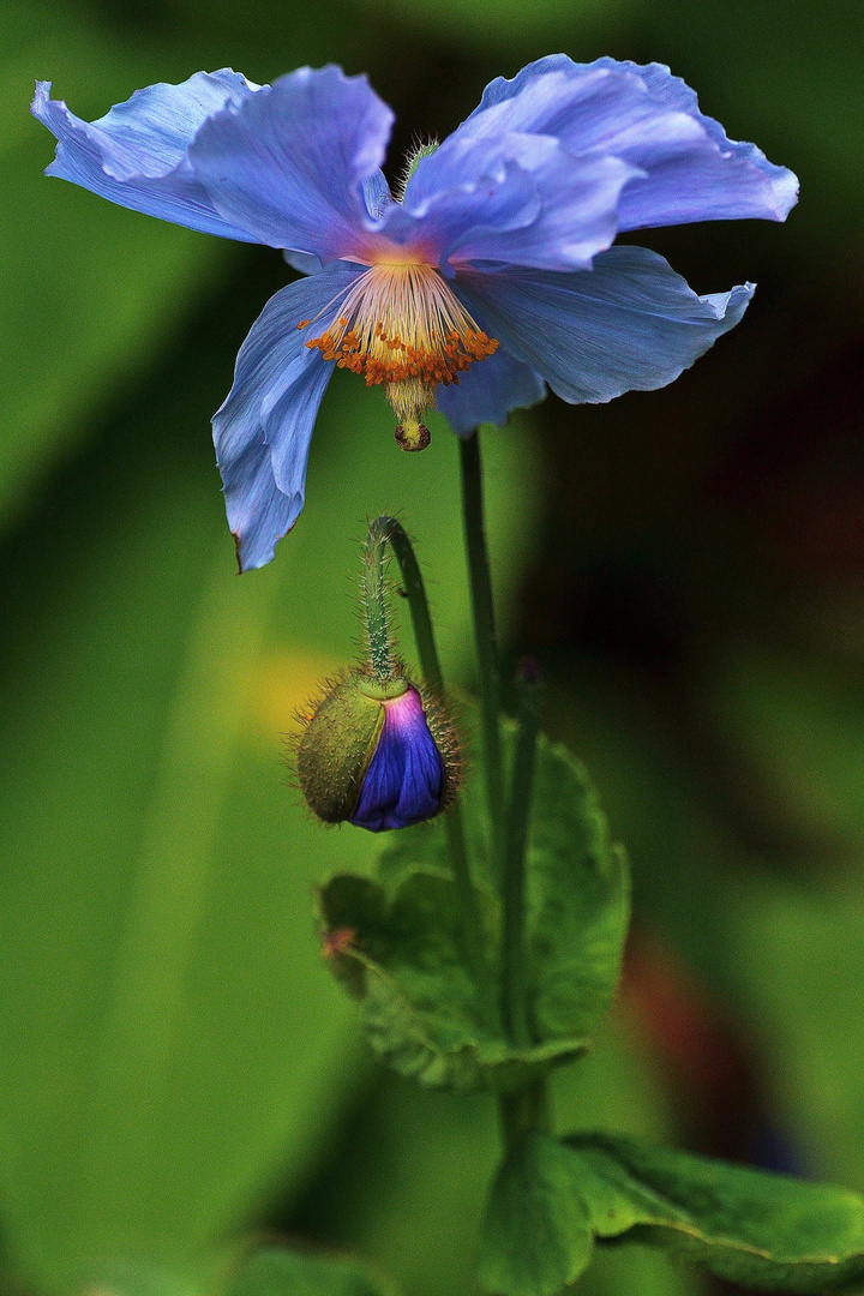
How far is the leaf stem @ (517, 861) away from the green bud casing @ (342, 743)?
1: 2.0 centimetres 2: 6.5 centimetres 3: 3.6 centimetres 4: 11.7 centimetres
3
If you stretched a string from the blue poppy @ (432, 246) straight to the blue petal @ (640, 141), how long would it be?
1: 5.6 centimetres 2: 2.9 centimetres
2
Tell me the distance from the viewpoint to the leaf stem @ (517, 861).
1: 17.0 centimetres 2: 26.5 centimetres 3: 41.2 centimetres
2
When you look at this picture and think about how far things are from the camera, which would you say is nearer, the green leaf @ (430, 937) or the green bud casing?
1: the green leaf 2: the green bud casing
2
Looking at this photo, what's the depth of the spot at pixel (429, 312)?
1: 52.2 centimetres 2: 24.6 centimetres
2
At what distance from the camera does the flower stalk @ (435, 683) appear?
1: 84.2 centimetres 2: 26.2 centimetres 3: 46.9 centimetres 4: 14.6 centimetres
2
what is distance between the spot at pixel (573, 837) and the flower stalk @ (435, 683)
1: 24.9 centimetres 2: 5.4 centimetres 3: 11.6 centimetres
2
